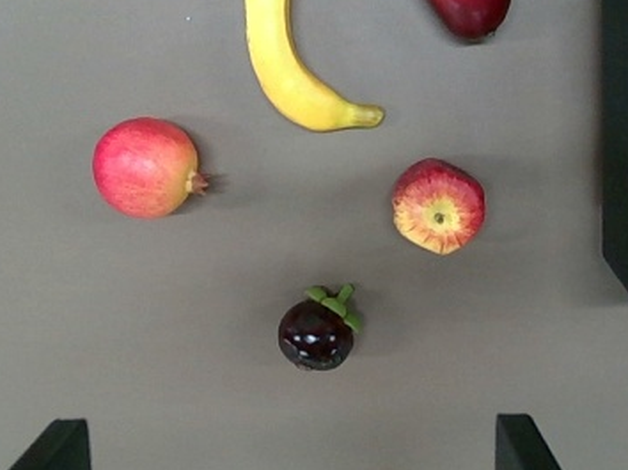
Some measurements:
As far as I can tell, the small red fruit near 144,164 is 20.1 inches from the camera.
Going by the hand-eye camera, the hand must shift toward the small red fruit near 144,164 up.
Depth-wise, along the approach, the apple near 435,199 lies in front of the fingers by 13.5 inches.
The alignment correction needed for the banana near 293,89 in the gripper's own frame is 1.1 inches to the left and 3.7 inches up.
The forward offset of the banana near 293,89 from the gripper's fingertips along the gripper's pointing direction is 14.8 inches.
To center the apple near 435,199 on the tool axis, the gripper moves 3.1 inches to the right and 0.5 inches up.
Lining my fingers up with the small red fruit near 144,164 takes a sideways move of 5.4 inches to the left.
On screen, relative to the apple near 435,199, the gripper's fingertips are lower.
